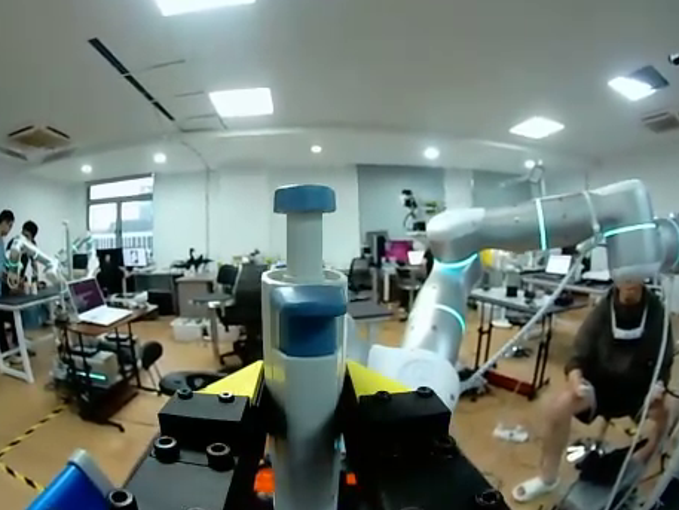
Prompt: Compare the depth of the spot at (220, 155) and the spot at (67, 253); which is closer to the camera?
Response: spot at (67, 253)

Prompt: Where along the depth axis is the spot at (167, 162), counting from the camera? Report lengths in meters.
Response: 4.30

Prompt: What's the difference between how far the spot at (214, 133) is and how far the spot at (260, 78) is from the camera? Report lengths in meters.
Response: 1.06

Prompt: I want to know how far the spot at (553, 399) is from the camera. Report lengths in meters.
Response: 1.83

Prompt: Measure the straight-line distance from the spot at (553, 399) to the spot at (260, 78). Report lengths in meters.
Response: 3.59

